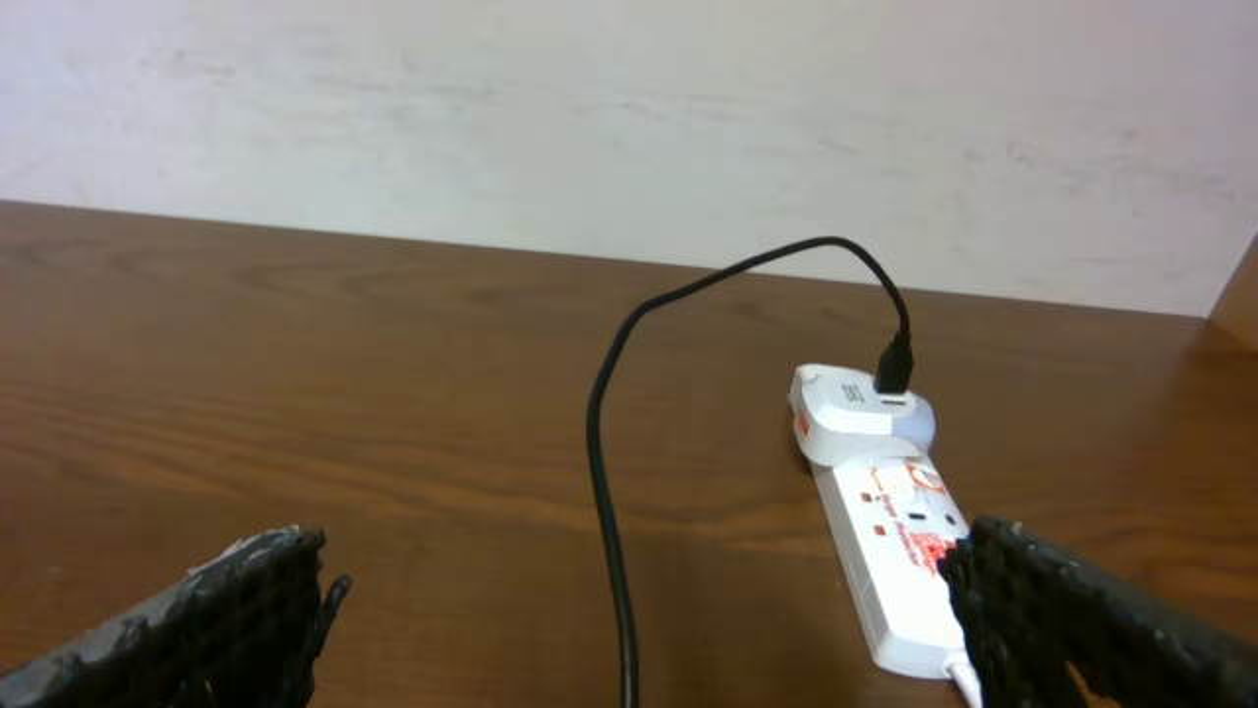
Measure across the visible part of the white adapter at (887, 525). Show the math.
Real size ≈ 6.8 cm
Endpoints: (835, 542), (956, 505)
Size in the image = √((956 - 835)² + (542 - 505)²) = 127 px
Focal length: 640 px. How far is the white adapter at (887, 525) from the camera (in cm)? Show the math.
Distance from the camera = focal length × real size / size in the image = 640 × 6.8 / 127 = 34.3 cm
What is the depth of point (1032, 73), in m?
0.527
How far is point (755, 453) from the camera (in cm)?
38.8
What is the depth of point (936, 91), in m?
0.539
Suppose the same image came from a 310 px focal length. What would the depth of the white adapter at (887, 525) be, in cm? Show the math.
Distance from the camera = focal length × real size / size in the image = 310 × 6.8 / 127 = 16.6 cm
